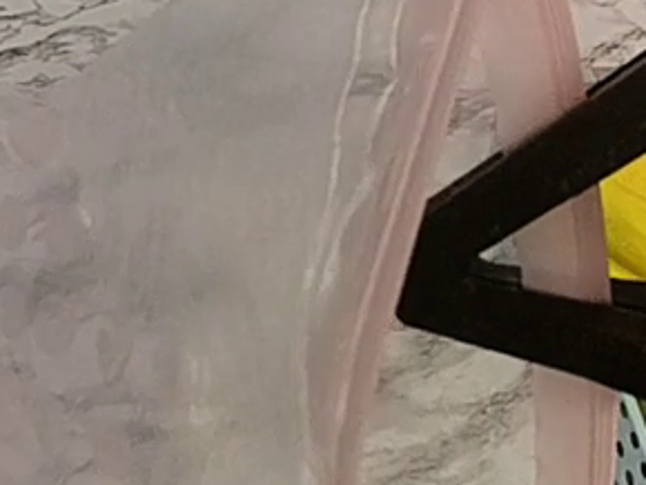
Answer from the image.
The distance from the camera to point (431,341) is 403 mm.
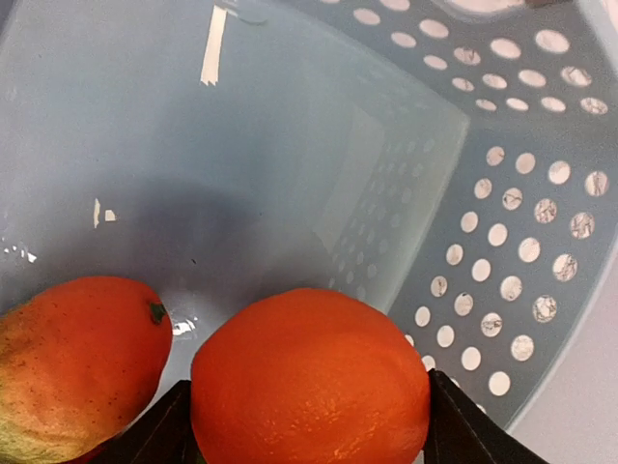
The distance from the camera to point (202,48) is 96 mm.
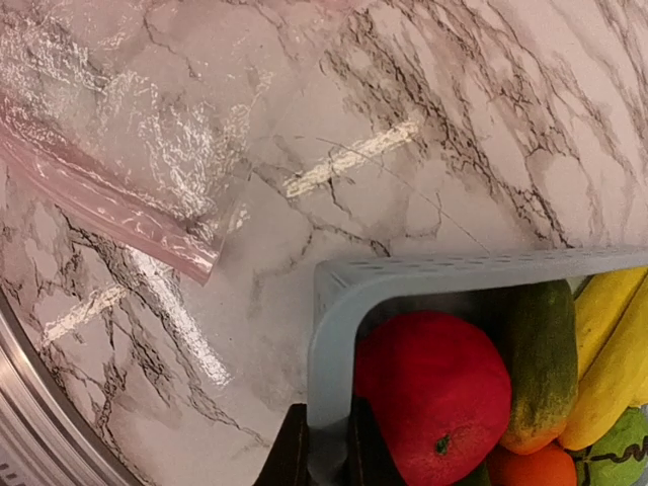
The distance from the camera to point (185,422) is 169 mm.
